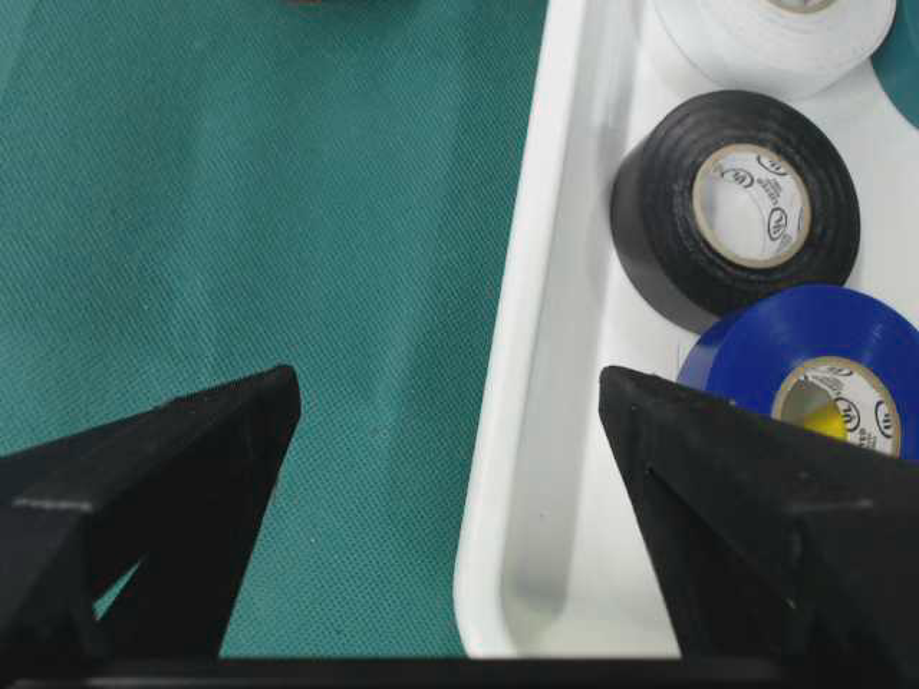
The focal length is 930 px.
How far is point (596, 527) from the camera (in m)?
0.26
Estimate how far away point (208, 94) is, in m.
0.26
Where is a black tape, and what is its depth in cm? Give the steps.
Pixel: (678, 272)
Endpoints: (615, 241), (844, 165)
Apparent span = sqrt((844 - 615)^2 + (241 - 165)^2) = 241 px
Real span: about 7.2 cm
Distance from the camera = focal length * real span / apparent span = 930 * 7.2 / 241 = 27.8 cm
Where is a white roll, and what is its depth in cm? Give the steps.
Pixel: (780, 49)
Endpoints: (681, 50), (875, 50)
Apparent span = 875 - 681 = 194 px
Real span: about 5.9 cm
Distance from the camera = focal length * real span / apparent span = 930 * 5.9 / 194 = 28.3 cm
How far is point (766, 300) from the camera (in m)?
0.24
